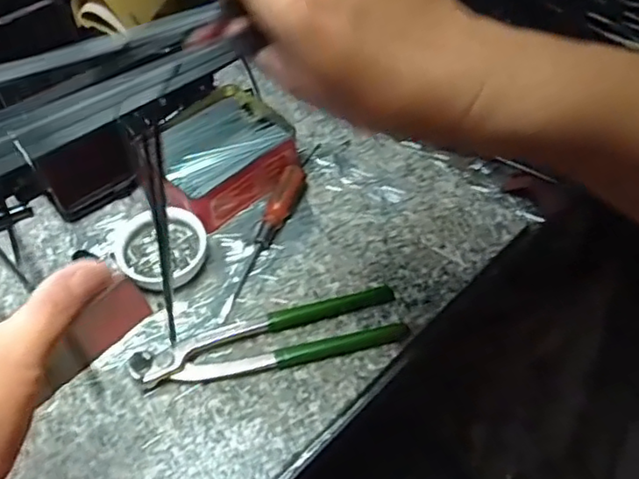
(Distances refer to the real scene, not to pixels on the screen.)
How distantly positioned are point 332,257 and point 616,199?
25.1cm

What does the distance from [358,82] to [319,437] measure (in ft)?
0.896

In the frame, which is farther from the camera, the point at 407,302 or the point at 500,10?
the point at 500,10

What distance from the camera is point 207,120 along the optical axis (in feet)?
1.815

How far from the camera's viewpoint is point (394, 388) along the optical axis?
0.661m

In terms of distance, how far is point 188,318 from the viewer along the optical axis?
1.580 ft

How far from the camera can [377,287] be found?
505 mm

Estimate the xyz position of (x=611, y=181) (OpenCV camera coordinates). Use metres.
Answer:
(0.132, -0.028, 0.297)

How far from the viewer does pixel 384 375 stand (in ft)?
1.530

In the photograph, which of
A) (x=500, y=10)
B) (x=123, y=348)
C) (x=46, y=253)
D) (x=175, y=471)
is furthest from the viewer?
(x=500, y=10)

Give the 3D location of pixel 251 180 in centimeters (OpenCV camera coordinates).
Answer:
(-6.1, -5.2, 53.6)

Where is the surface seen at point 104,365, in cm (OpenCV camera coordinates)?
(-16.2, 9.4, 46.0)

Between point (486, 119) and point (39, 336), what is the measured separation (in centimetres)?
19.8

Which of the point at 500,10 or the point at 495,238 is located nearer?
the point at 495,238

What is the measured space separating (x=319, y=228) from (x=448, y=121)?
0.293m

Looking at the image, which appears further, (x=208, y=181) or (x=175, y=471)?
(x=208, y=181)

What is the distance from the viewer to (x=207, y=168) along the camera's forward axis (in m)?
0.536

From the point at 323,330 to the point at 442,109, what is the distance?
26.5cm

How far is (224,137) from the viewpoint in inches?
21.47

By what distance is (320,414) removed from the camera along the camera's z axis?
1.448 feet

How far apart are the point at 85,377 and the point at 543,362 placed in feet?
2.134

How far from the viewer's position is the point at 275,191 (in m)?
0.537

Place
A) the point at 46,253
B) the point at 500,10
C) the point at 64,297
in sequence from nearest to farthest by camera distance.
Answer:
the point at 64,297 < the point at 46,253 < the point at 500,10
